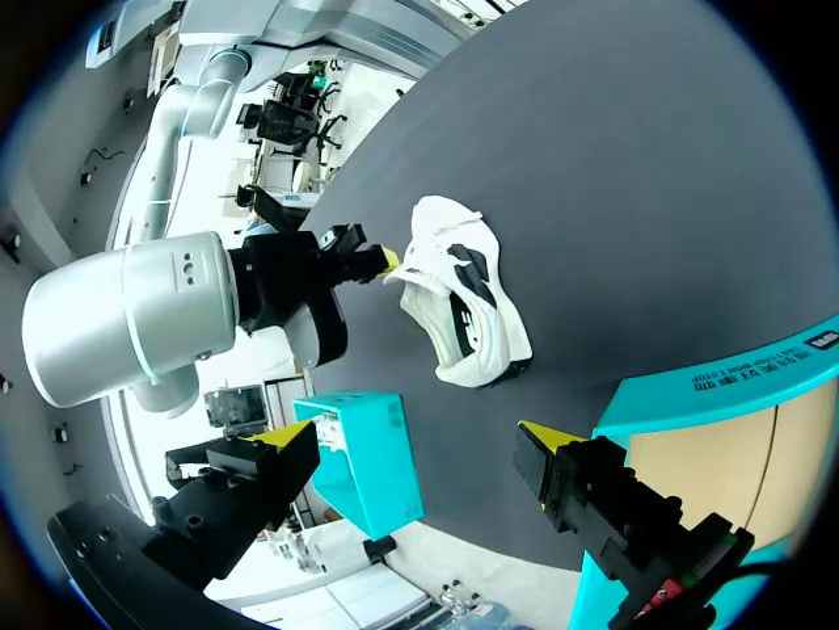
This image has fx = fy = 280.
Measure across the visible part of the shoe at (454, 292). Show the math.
Actual size ≈ 13.2 cm
Edges: (411, 316), (498, 268)
Apparent size = √((498 - 411)² + (316 - 268)²) = 99 px
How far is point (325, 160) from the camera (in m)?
2.74
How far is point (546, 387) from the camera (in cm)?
31.7
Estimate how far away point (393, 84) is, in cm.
170.7
